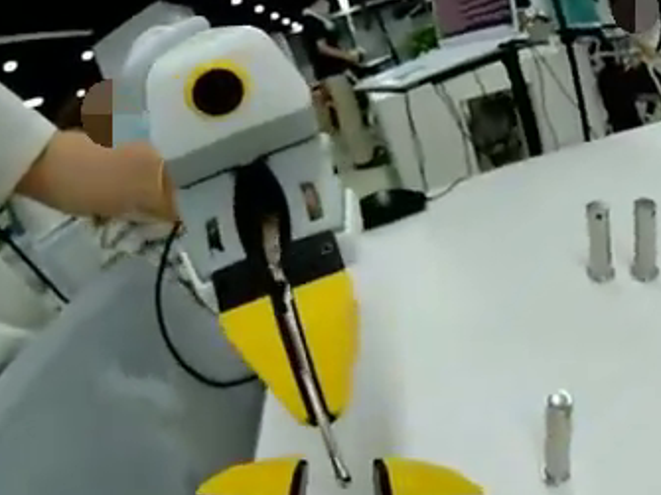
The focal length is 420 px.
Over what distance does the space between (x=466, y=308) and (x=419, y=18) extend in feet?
17.747

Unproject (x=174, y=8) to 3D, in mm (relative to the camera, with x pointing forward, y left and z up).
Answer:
(3665, 1608, 2531)

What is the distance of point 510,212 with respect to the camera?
0.455m

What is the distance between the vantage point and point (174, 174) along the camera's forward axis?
0.185 meters

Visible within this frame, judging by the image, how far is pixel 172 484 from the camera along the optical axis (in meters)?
0.252

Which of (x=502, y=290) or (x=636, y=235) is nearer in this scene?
(x=636, y=235)

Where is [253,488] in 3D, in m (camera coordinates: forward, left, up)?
(0.085, 0.018, -0.056)

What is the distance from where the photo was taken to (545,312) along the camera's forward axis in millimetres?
289

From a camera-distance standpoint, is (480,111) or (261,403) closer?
(261,403)

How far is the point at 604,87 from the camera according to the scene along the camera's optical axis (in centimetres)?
179.1

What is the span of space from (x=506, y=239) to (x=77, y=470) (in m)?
0.424

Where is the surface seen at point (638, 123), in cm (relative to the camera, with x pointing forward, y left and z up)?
(176.5, -167.3, 71.2)

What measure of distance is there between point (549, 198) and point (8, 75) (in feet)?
15.709

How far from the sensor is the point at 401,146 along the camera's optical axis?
2146 millimetres

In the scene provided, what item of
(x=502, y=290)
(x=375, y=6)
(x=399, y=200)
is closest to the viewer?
(x=502, y=290)

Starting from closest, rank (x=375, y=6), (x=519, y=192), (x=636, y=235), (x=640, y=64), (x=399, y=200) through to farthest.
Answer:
(x=636, y=235) < (x=519, y=192) < (x=399, y=200) < (x=640, y=64) < (x=375, y=6)

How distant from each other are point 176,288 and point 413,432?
0.766 feet

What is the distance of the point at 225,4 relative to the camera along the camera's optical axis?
4747 mm

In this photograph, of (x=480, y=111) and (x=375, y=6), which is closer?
(x=480, y=111)

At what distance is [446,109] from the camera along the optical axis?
1939mm

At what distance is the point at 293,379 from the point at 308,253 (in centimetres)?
4.8

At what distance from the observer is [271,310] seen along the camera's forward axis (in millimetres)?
139

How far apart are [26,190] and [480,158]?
2167 mm
